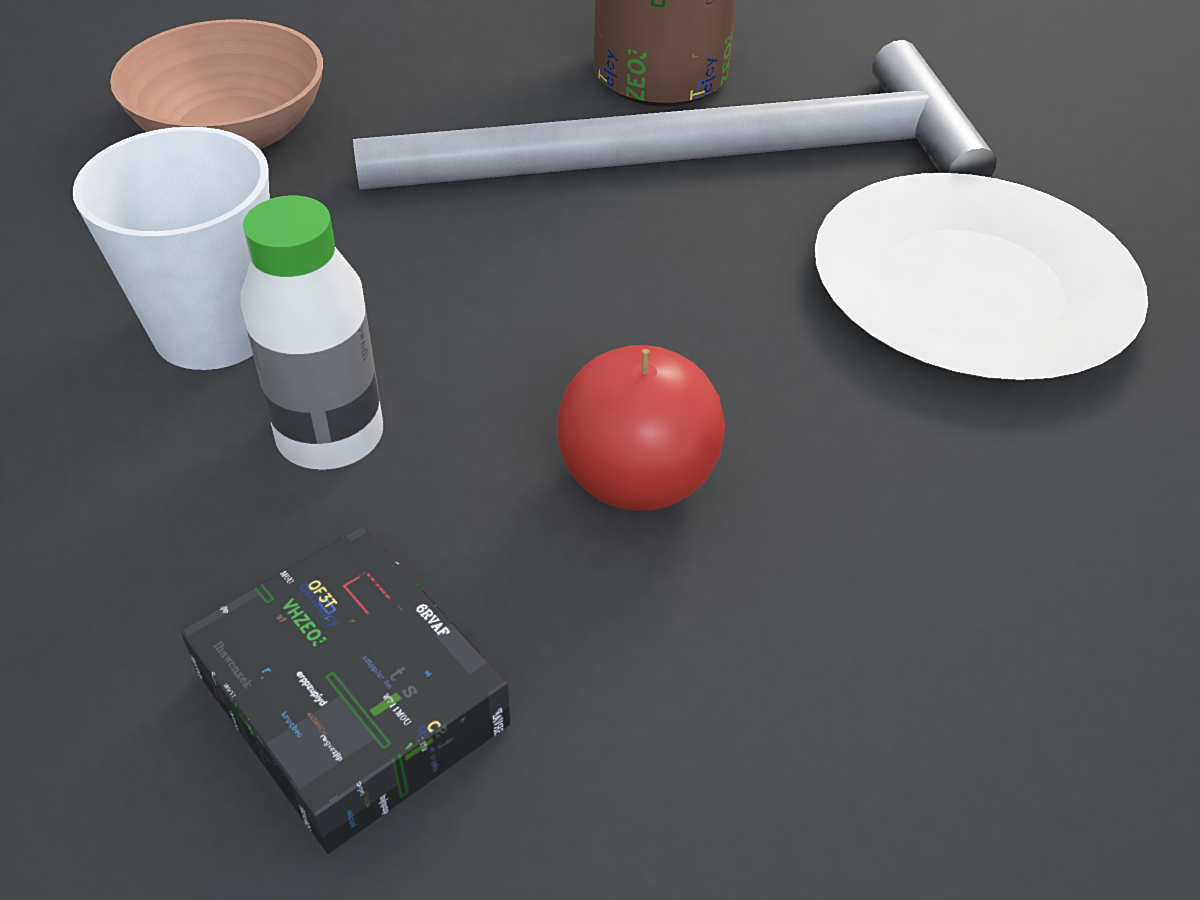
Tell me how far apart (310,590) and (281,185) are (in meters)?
0.283

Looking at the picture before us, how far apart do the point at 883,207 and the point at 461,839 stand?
0.373 m

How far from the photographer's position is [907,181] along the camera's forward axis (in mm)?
603

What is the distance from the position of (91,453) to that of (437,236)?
194 millimetres

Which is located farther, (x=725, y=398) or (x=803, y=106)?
(x=803, y=106)

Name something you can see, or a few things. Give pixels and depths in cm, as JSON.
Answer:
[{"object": "hammer", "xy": [694, 134], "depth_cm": 61.7}, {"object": "cup", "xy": [183, 263], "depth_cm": 46.6}]

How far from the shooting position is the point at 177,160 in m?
0.508

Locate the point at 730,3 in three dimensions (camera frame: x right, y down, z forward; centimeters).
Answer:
(7.0, -23.9, 64.1)

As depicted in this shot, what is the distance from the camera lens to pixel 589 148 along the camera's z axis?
2.000ft

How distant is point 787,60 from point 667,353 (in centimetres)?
33.6

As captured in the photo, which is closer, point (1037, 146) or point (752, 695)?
point (752, 695)

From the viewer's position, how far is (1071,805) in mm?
389

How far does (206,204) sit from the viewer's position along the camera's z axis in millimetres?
522

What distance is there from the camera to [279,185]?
0.612 metres

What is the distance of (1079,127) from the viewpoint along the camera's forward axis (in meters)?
0.668

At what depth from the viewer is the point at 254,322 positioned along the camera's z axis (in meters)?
0.430

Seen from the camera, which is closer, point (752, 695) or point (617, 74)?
point (752, 695)

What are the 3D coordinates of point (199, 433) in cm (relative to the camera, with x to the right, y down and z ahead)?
(-16.5, -0.7, 49.2)
